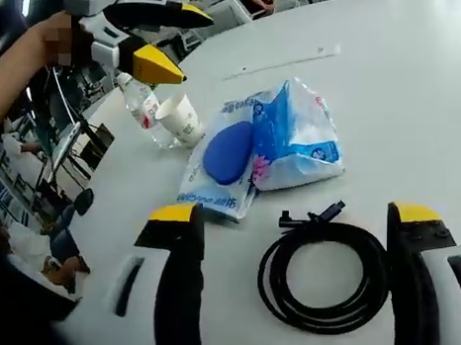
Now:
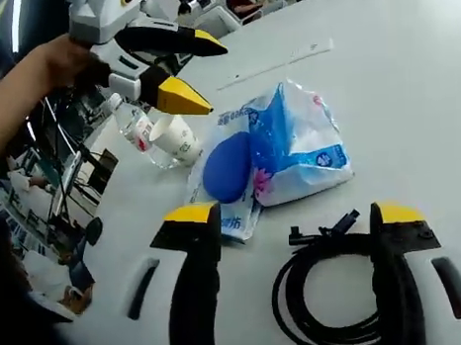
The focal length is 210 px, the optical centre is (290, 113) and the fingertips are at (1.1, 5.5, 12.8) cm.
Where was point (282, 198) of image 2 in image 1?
[277, 184]
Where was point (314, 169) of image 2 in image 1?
[309, 160]
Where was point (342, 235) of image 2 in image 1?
[327, 223]
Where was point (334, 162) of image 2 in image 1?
[328, 157]
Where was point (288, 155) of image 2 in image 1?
[288, 145]
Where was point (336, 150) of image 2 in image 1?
[331, 147]
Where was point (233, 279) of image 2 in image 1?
[224, 257]
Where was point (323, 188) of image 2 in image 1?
[316, 179]
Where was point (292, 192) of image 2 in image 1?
[287, 180]
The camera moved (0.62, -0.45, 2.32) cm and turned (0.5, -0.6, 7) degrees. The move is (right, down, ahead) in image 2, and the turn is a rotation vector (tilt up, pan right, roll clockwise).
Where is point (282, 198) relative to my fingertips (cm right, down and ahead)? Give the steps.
Match in image 1: (277, 184)
Lens distortion: too large to triangulate
Depth by eye ≈ 20.2 cm
Right of the camera ≈ -0.8 cm
Down from the camera ≈ 8.7 cm
Offset = (right, down, depth) - fingertips = (-0.8, 8.7, 20.2) - (1.1, 5.5, 12.8) = (-1.9, 3.2, 7.4) cm
Between the fingers? no
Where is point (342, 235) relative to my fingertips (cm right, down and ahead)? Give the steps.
Match in image 1: (327, 223)
Lens distortion: too large to triangulate
Depth by eye ≈ 15.5 cm
Right of the camera ≈ 4.5 cm
Down from the camera ≈ 10.6 cm
Offset = (right, down, depth) - fingertips = (4.5, 10.6, 15.5) - (1.1, 5.5, 12.8) = (3.4, 5.1, 2.7) cm
Between the fingers? no
